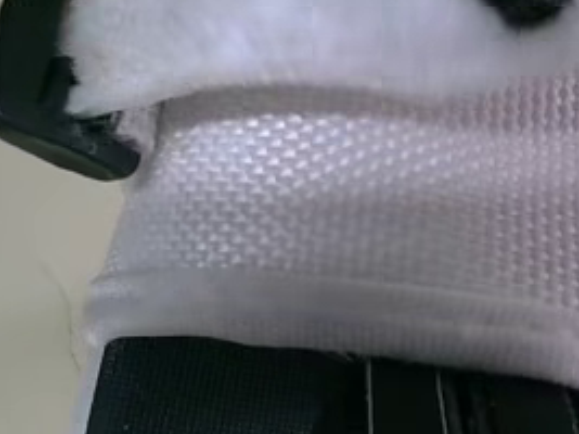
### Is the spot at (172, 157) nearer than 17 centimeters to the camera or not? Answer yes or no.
yes

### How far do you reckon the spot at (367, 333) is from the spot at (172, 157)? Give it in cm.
approximately 2.6 centimeters

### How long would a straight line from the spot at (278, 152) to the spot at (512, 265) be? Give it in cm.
approximately 2.4 centimeters

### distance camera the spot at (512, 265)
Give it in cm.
approximately 7.5 centimeters

